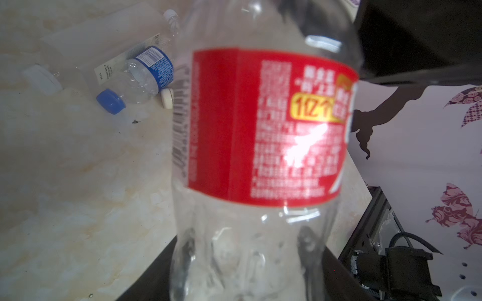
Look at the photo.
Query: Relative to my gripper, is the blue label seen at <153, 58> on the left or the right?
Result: Left
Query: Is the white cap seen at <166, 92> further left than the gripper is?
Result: Yes
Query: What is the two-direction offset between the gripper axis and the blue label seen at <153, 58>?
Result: 136 millimetres to the left, then 82 millimetres up
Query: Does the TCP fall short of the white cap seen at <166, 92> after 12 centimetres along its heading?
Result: Yes
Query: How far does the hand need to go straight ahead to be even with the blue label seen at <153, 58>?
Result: 227 millimetres
